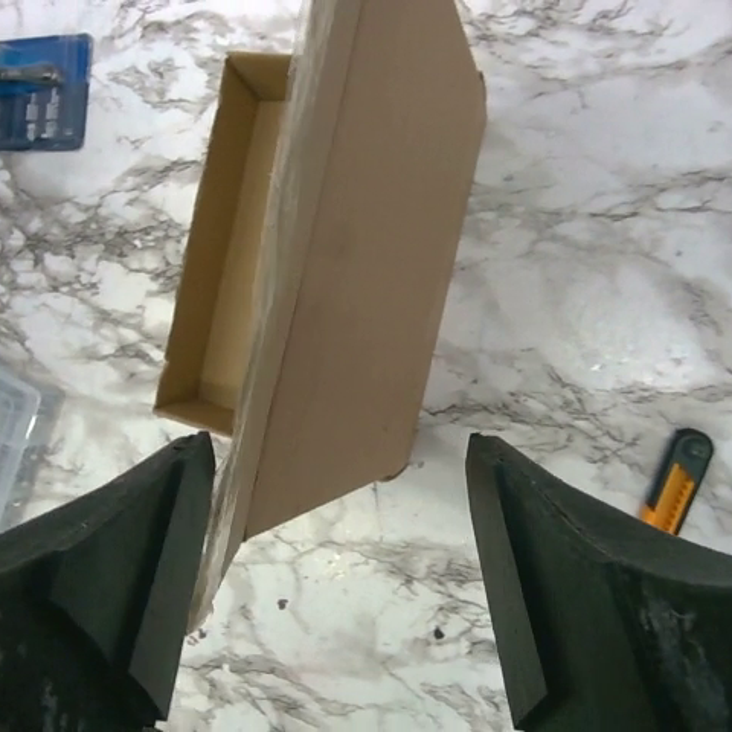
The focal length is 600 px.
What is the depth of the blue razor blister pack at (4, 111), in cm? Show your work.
True size ≈ 10.1 cm
Opposite edges: (3, 42), (5, 150)
Size in the image = √((5 − 3)² + (150 − 42)²) = 108 px
Depth = focal length × true size ÷ size in the image = 600 × 10.1 ÷ 108 = 56.1 cm
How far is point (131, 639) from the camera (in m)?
0.10
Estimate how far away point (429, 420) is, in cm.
43.8
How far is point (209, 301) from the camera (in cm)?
46.9
